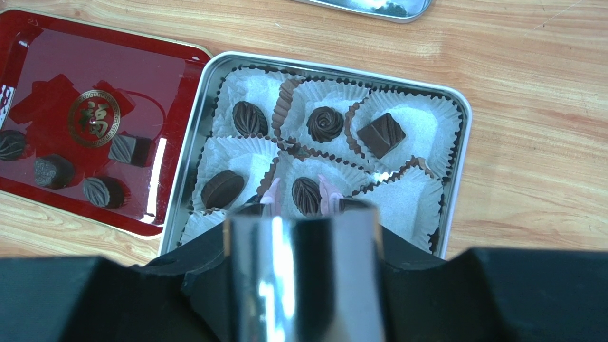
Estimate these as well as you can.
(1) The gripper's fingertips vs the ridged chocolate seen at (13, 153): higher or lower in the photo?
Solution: Lower
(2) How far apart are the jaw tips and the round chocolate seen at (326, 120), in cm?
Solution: 10.1 cm
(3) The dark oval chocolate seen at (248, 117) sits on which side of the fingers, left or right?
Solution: Left
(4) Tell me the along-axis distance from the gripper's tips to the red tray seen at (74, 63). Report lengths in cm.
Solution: 18.2 cm
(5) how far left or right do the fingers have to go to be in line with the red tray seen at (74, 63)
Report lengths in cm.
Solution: Left by 21.7 cm
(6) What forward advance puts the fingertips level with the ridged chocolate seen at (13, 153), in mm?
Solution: 112 mm
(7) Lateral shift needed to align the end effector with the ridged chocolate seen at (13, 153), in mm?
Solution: Left by 271 mm
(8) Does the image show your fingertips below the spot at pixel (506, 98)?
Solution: Yes
